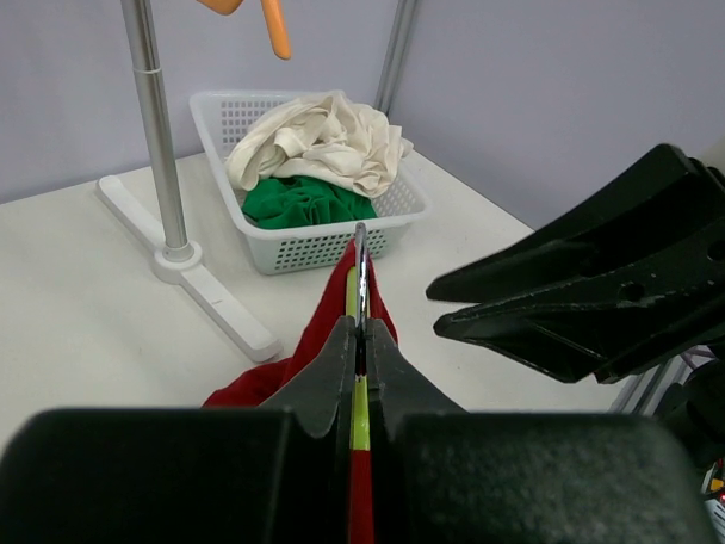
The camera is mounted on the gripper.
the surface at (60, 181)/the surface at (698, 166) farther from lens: The surface at (60, 181).
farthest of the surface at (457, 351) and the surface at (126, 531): The surface at (457, 351).
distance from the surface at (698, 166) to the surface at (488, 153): 0.752 m.
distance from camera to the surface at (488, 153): 0.907 m.
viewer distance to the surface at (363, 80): 0.956 m.
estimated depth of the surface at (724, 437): 0.449 m.
